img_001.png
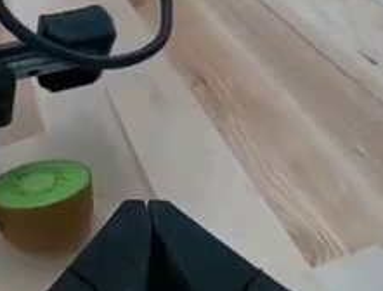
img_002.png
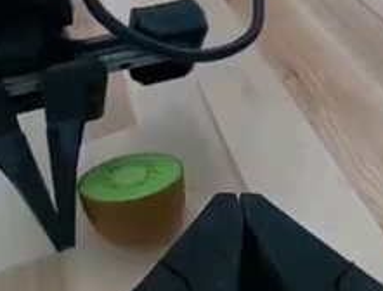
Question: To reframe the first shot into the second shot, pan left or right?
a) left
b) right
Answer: a)

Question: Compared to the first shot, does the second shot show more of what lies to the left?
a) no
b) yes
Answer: b)

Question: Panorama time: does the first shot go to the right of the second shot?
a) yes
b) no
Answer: a)

